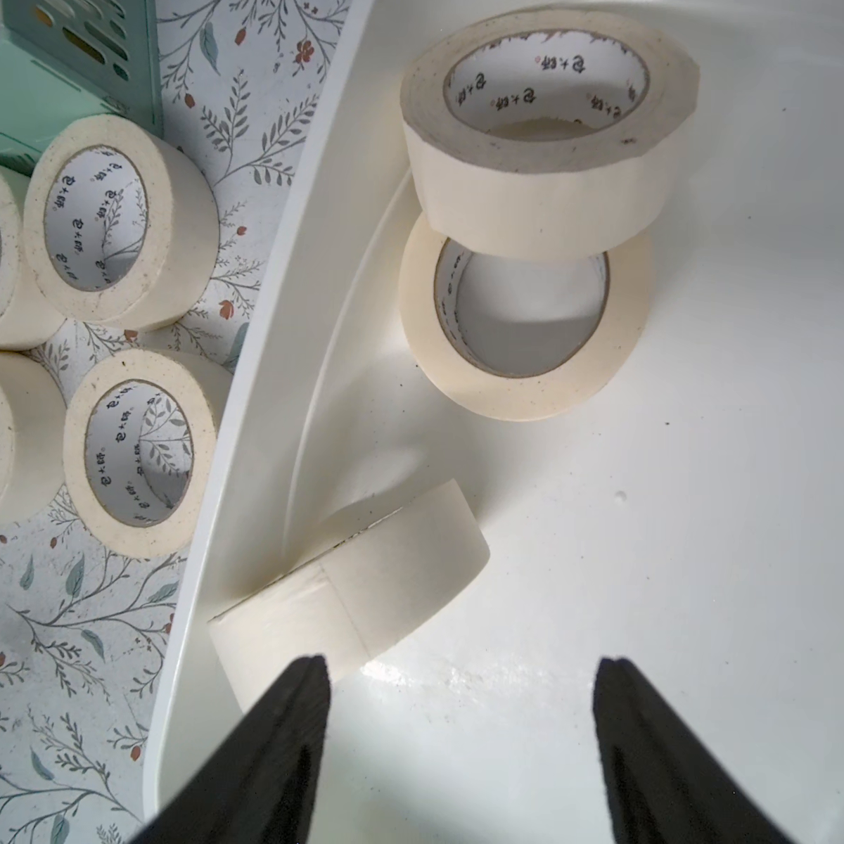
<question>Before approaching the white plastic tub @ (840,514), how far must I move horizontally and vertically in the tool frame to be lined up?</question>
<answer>172 mm right / 49 mm down</answer>
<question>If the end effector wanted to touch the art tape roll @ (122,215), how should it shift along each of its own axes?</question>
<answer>245 mm left / 57 mm up / 289 mm forward</answer>
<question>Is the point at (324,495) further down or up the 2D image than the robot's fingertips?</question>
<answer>up</answer>
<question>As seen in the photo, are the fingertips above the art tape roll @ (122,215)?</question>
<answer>no</answer>
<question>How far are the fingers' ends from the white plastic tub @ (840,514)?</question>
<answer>214 mm</answer>
